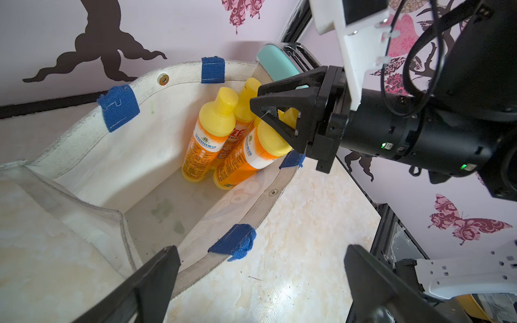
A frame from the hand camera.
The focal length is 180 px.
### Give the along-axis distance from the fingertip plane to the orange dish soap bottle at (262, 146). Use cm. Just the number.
14.9

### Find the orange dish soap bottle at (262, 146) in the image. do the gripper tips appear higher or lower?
lower

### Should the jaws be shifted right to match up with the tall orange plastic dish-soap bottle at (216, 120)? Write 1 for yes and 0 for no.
0

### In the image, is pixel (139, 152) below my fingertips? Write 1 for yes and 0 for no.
0

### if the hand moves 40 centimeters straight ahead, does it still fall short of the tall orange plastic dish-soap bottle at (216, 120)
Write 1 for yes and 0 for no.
0

